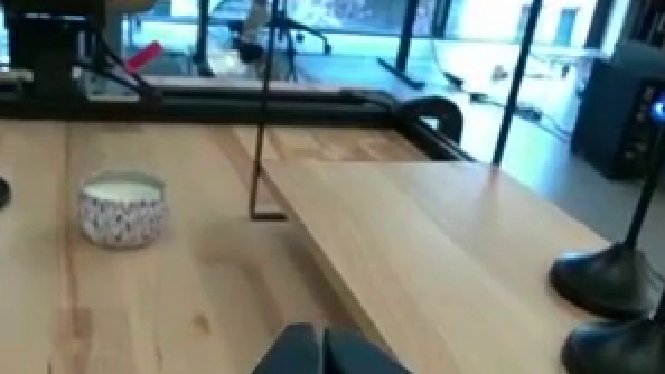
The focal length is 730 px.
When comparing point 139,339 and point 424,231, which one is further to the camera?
point 424,231

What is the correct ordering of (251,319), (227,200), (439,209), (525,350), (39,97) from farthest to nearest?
(39,97) → (227,200) → (439,209) → (251,319) → (525,350)

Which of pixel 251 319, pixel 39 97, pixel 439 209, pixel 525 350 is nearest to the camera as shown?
pixel 525 350

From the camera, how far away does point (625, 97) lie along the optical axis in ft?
11.961

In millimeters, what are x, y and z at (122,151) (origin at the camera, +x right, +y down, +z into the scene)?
(-191, -32, 649)

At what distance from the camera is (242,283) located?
1.501 feet

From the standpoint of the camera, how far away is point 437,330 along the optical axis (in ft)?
1.160

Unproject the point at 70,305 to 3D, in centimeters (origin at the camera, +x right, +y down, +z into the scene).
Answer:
(-15.0, 6.8, 40.2)

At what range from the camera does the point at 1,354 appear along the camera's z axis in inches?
13.80

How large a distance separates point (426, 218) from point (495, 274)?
7.7cm

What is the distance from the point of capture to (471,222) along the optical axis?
48.7 centimetres

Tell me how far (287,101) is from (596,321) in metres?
0.503

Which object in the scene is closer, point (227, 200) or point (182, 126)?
point (227, 200)

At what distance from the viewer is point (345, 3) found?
4.310 m

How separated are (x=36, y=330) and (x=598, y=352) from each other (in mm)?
282

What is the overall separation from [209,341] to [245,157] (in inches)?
11.99

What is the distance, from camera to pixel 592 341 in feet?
1.121

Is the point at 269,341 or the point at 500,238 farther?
the point at 500,238

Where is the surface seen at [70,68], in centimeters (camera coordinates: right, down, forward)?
(-25.4, -11.5, 69.5)

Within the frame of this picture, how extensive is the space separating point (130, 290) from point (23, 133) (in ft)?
0.997

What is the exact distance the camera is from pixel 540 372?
1.090 ft

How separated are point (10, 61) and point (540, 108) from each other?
416.5cm

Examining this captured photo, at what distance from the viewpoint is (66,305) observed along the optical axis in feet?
1.317
